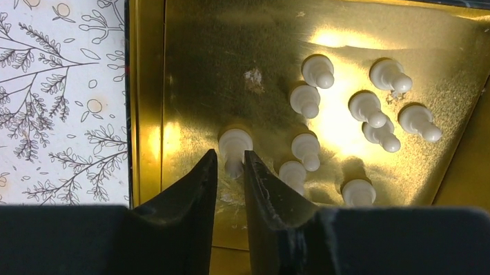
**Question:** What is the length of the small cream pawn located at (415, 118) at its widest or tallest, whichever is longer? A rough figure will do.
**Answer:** 23 millimeters.

